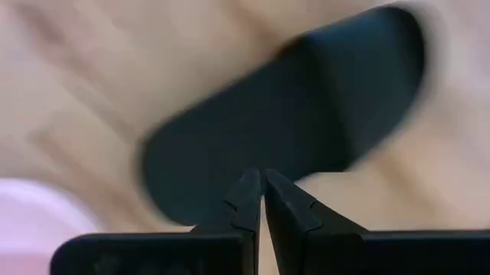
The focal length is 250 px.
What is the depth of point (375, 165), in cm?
22.2
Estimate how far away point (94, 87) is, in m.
0.17
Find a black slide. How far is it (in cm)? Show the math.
Position in the image: (305, 114)
Endpoints: (160, 208), (422, 37)
Span in pixels = sqrt((422 - 160)**2 + (208 - 37)**2) = 313 px
Physical span ~ 23.1 cm
Depth = focal length * physical span / span in pixels = 250 * 23.1 / 313 = 18.5 cm
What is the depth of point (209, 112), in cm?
17.0
